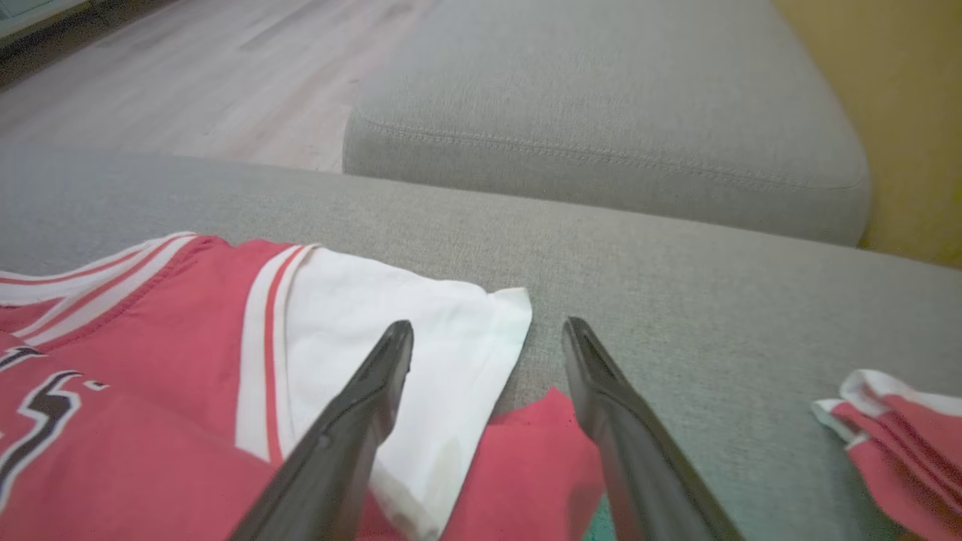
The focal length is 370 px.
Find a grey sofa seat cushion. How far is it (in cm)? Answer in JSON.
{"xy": [642, 106], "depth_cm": 34.7}
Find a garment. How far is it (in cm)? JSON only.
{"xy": [225, 331], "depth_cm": 16.2}
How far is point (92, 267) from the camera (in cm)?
18.7
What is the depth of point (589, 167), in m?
0.344
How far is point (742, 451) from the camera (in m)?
0.138
